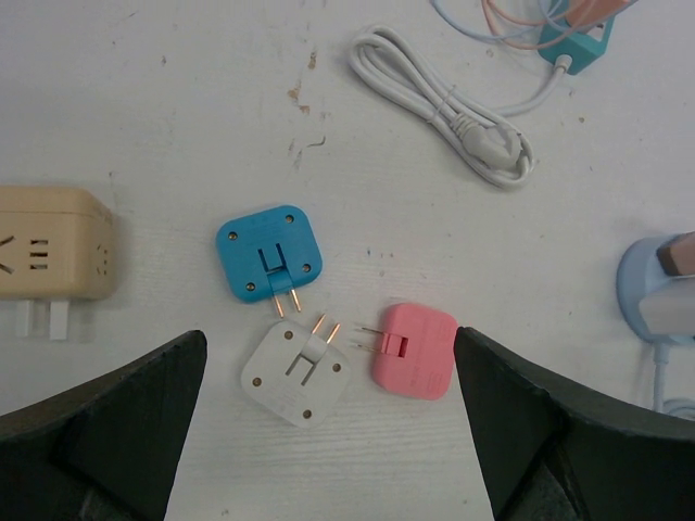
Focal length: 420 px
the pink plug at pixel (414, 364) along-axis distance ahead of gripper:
2.6 in.
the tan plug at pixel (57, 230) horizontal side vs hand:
Left.
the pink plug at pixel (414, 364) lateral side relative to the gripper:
Right.
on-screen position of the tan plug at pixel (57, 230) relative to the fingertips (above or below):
Above.
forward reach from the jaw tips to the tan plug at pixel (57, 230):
3.0 in.
